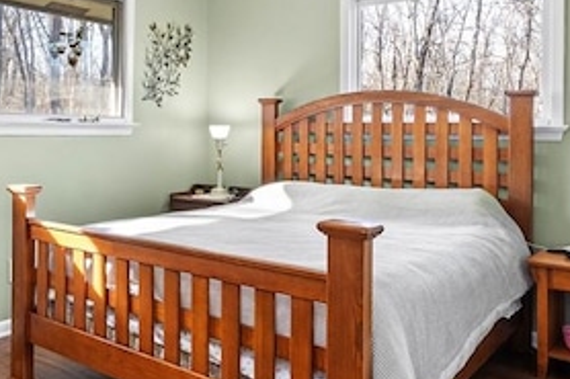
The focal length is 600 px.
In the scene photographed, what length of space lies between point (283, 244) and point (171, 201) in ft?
6.26

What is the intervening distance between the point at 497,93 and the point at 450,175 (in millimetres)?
578

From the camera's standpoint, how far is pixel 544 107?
3.76m

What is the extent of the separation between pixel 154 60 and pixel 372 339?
298cm

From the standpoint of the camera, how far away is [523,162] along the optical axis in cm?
362

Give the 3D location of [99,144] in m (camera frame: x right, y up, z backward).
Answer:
(-1.22, 0.29, -3.80)

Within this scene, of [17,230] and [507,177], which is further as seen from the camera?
[507,177]

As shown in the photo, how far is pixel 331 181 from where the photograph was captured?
4173 millimetres

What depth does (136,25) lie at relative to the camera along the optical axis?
4.03 meters

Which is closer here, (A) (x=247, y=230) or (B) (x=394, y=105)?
(A) (x=247, y=230)

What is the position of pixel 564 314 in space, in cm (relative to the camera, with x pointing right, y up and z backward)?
(140, -62, -370)

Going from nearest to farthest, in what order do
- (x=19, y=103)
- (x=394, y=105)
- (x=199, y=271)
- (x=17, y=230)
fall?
(x=199, y=271) < (x=17, y=230) < (x=19, y=103) < (x=394, y=105)

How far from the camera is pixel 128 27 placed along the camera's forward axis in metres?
3.96

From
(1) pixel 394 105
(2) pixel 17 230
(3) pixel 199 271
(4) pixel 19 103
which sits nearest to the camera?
(3) pixel 199 271

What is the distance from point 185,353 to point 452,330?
96 centimetres

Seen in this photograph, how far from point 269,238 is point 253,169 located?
191 cm

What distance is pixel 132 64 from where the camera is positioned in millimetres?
4003

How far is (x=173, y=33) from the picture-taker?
14.5 ft

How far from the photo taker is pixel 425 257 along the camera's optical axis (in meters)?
2.56

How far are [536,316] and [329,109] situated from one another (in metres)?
1.63

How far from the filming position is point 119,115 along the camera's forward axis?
400cm

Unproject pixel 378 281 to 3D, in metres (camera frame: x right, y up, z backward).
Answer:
(0.27, -0.28, -2.07)

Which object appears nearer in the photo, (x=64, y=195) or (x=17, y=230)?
(x=17, y=230)
